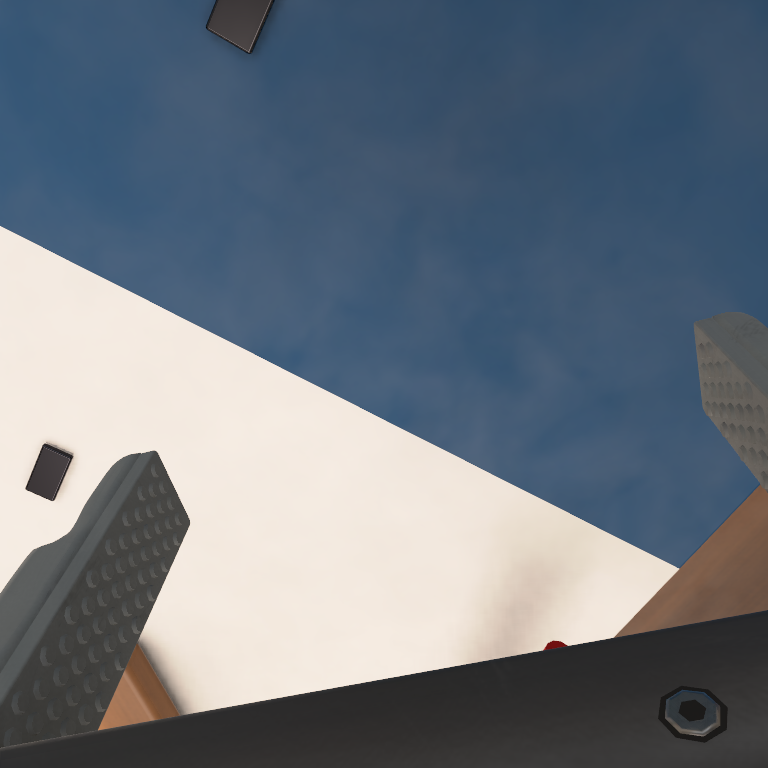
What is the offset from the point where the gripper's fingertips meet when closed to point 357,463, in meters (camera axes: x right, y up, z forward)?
(-0.019, -0.024, 0.152)

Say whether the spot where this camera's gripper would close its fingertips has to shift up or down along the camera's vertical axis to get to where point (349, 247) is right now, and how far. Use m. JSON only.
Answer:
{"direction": "up", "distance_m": 0.058}

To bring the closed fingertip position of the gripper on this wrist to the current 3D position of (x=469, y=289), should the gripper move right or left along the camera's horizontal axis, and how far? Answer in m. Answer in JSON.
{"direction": "right", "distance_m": 0.023}

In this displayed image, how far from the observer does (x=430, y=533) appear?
0.319 m

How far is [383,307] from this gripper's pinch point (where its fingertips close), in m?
0.128

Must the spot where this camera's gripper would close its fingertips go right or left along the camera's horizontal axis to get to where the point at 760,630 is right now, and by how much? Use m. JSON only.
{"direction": "right", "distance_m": 0.022}

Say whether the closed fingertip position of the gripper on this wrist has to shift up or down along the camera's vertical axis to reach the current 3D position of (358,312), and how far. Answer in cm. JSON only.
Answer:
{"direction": "up", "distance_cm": 3.6}

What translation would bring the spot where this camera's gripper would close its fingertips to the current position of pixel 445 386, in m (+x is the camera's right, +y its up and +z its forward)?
(0.016, 0.008, 0.135)

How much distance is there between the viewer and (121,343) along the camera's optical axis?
11.18 inches

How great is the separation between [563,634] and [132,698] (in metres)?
0.204

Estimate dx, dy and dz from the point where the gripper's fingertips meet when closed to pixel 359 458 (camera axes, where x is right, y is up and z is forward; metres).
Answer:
(-0.018, -0.021, 0.151)

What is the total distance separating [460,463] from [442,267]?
0.084 meters

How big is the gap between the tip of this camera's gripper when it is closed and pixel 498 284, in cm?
12.9

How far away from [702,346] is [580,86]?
135 mm

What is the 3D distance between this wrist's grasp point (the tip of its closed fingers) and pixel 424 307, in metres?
0.127

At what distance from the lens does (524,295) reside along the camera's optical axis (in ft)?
0.885

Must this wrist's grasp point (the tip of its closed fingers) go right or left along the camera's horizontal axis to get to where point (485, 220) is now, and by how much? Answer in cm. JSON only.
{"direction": "right", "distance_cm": 2.8}

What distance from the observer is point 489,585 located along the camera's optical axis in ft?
1.084

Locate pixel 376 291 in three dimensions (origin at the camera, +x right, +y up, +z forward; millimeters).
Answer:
(-3, 34, 271)

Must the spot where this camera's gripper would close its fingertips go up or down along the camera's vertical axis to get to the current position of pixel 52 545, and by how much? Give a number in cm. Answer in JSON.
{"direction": "down", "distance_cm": 1.9}
